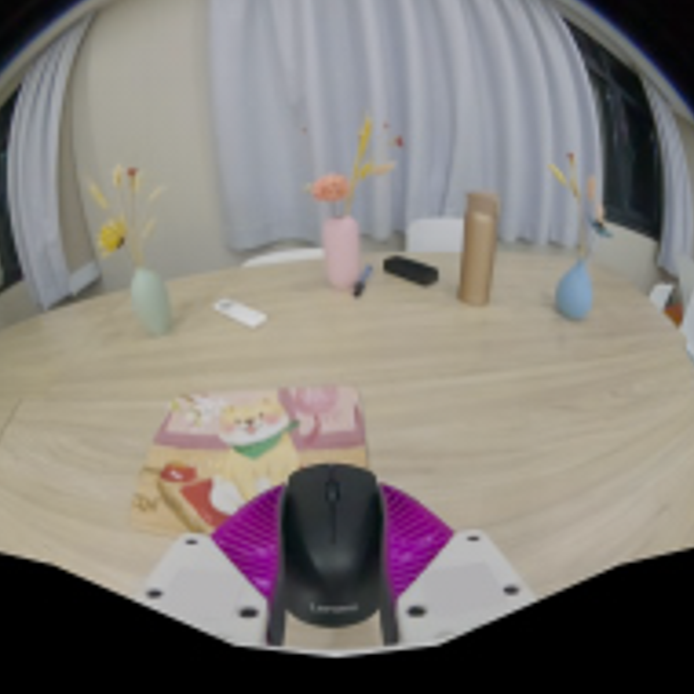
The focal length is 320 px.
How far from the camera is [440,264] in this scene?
2.492ft

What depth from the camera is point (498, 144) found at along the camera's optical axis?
3.217 feet

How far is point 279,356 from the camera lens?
1.534ft

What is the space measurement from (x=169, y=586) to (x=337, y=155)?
1204mm

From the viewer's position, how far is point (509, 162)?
3.203 ft

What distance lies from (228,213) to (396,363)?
934mm

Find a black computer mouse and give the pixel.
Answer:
(330,546)

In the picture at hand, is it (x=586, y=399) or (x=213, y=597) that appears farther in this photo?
(x=586, y=399)

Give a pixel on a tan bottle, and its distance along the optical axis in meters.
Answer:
(480, 250), 0.514 meters

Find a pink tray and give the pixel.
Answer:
(264, 425)

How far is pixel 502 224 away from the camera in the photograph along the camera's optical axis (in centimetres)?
116.6

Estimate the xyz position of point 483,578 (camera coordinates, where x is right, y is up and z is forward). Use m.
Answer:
(0.040, -0.065, 0.067)

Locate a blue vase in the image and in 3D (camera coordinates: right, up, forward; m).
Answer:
[575,290], at (0.440, 0.117, 0.492)

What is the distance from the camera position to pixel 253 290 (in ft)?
2.209

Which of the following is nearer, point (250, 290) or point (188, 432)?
point (188, 432)

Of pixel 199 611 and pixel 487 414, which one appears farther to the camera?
pixel 487 414

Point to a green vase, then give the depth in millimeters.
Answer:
(151, 297), 484 millimeters

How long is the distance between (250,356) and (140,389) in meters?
0.186

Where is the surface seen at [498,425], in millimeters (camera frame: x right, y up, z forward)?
(180, -90, 339)

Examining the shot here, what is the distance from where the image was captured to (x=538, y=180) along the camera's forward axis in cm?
102.7

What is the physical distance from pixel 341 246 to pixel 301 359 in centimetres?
24.9

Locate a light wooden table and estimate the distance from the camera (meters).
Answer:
(74, 418), 0.358 meters

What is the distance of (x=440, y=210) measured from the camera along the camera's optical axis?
1160mm
